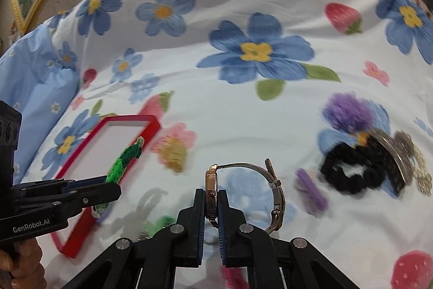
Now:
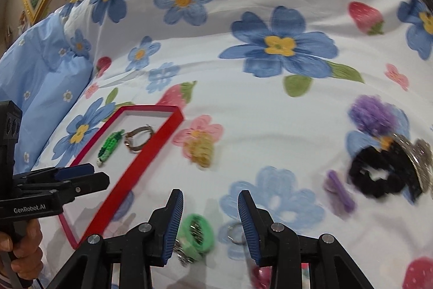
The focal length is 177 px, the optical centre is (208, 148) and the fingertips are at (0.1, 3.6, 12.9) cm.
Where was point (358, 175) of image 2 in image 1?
[331, 172]
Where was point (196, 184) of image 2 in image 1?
[169, 188]
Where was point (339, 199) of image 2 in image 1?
[310, 197]
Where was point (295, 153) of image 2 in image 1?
[264, 154]
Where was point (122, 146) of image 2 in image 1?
[105, 155]
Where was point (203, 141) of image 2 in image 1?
[175, 147]
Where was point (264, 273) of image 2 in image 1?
[229, 273]
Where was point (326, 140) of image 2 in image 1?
[296, 139]
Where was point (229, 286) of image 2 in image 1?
[200, 285]
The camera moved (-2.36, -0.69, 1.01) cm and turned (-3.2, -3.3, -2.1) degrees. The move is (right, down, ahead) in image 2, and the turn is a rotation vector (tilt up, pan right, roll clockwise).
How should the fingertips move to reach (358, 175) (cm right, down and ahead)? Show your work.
Match in image 1: (331, 172)
Lens distortion: too large to triangulate
Estimated depth ≈ 13.4 cm
Right of the camera ≈ 15.8 cm
Down from the camera ≈ 2.8 cm
From the fingertips = (right, down, depth) − fingertips = (15.8, 2.8, 13.4) − (0.1, 3.6, 12.9) = (15.7, -0.8, 0.5) cm
Between the fingers? no
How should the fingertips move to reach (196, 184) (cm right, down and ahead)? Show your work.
Match in image 1: (169, 188)
Lens distortion: too large to triangulate
Estimated depth ≈ 21.1 cm
Right of the camera = (x − centre x) × depth / focal length = (196 − 208) × 21.1 / 177 = -1.4 cm
Down from the camera = (y − centre y) × depth / focal length = (184 − 148) × 21.1 / 177 = 4.3 cm
From the fingertips = (right, down, depth) − fingertips = (-1.4, 4.3, 21.1) − (0.1, 3.6, 12.9) = (-1.5, 0.7, 8.2) cm
Between the fingers? no
